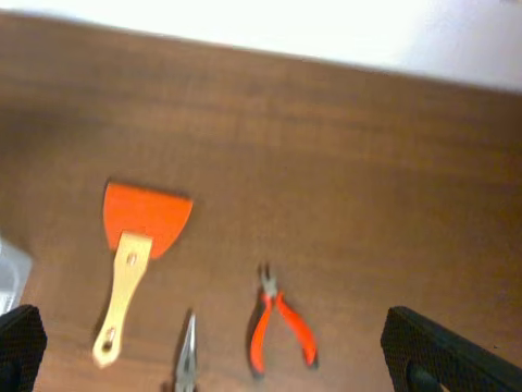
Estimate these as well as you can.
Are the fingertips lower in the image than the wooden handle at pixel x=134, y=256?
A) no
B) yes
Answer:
B)
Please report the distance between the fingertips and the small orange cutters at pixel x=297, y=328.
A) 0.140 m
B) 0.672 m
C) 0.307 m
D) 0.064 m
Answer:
C)
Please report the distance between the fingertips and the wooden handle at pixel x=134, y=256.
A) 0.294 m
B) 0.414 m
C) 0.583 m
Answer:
A)
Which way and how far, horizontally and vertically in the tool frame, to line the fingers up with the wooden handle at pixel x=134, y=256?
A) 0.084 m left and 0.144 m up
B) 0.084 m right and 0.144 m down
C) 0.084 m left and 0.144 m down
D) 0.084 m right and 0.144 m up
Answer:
C)
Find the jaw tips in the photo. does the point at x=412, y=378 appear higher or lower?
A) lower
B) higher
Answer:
A)
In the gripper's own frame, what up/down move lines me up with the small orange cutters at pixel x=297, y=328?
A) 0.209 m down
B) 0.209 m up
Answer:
A)
